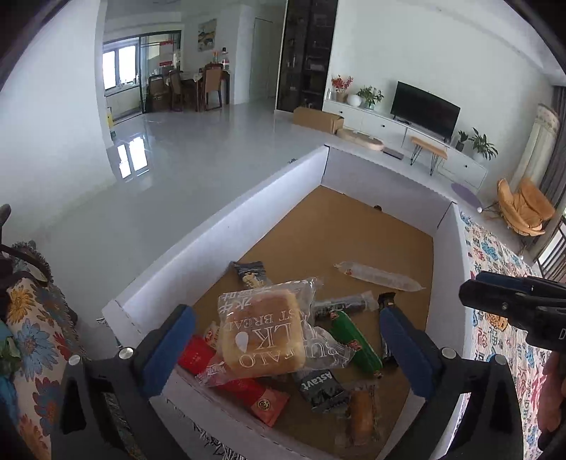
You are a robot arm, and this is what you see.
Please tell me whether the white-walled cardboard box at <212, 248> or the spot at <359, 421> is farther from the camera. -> the white-walled cardboard box
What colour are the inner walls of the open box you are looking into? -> White
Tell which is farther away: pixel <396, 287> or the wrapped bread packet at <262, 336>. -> pixel <396, 287>
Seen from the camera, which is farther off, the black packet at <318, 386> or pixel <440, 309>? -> pixel <440, 309>
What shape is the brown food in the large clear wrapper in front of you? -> Round
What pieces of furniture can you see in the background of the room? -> Chairs, a white TV cabinet, a tall dark cabinet and a small bench
